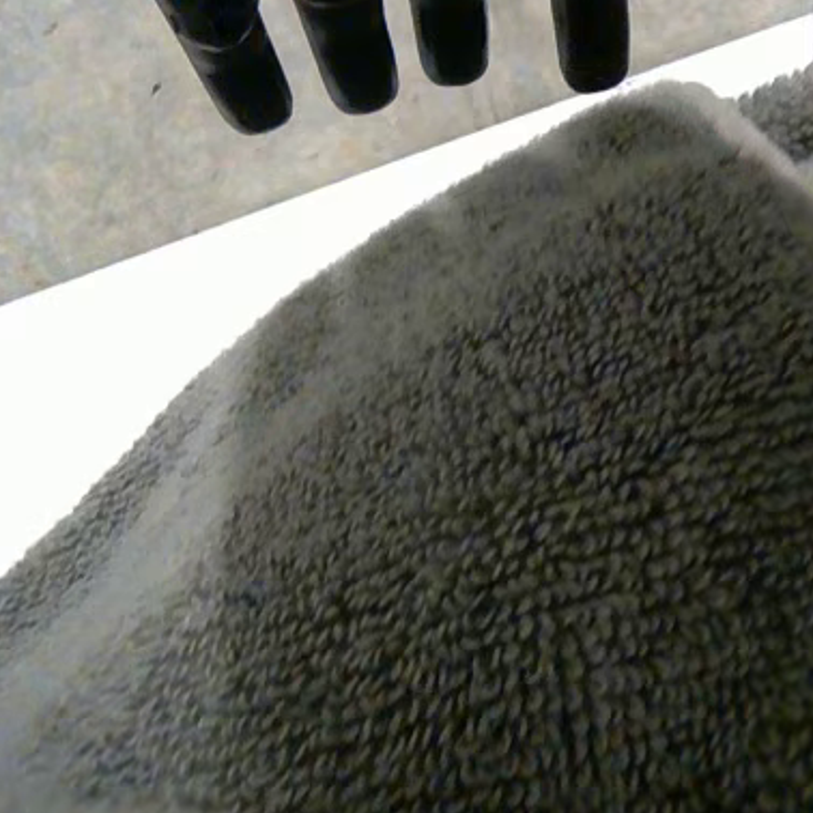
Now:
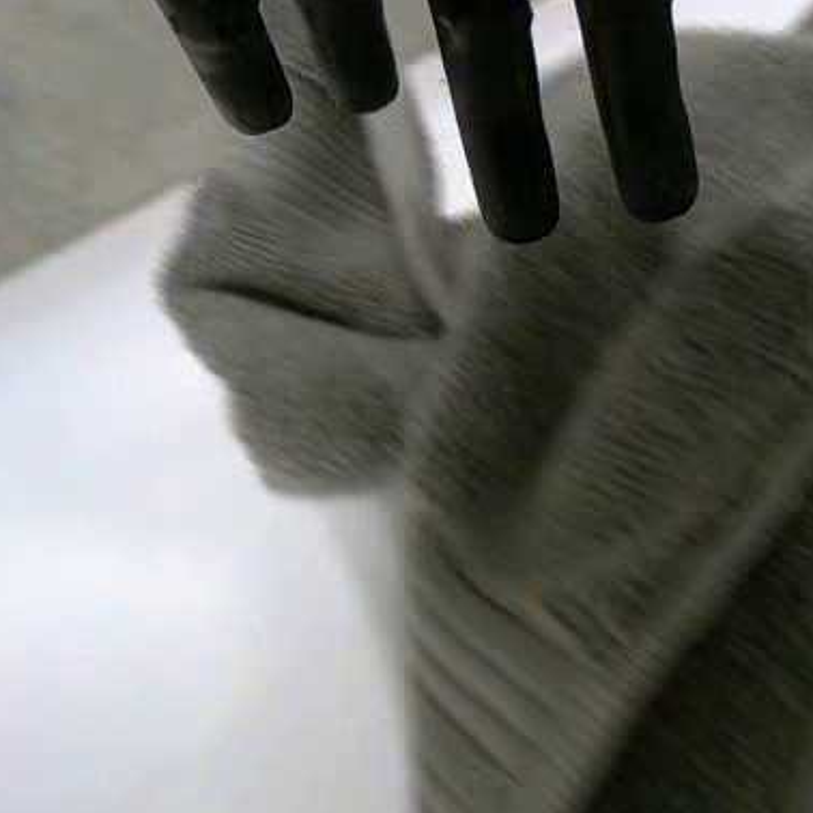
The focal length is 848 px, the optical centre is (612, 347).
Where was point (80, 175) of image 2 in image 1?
[214, 168]
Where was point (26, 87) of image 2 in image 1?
[181, 76]
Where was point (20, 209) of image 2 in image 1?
[152, 194]
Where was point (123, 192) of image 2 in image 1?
[252, 191]
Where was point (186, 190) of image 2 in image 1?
[312, 197]
